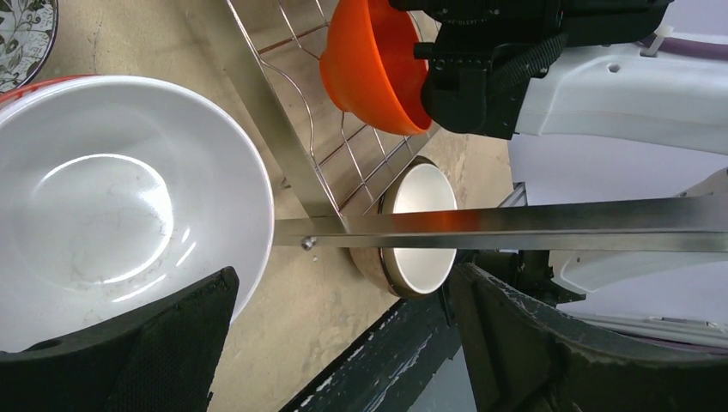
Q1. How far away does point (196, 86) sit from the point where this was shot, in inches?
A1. I'd say 9.6 in.

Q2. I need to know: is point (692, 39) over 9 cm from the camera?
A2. yep

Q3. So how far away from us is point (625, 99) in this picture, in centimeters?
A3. Point (625, 99) sits about 20.8 cm away.

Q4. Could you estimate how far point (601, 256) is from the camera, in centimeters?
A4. About 37.1 cm from the camera.

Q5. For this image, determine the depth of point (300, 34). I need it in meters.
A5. Estimated at 0.312 m.

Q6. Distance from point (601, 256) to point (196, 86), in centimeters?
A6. I'd say 39.5 cm.

